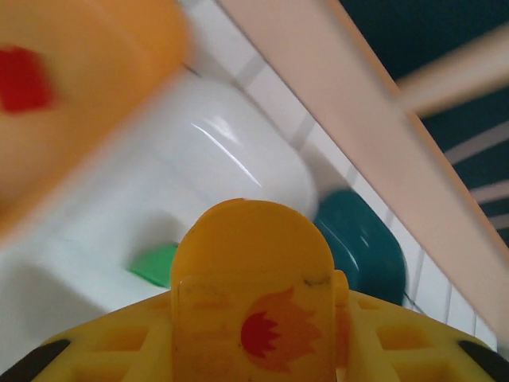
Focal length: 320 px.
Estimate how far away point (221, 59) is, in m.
0.347
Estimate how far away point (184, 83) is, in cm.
23.9
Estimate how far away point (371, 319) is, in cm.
7.2
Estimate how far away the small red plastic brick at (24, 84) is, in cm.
21.3
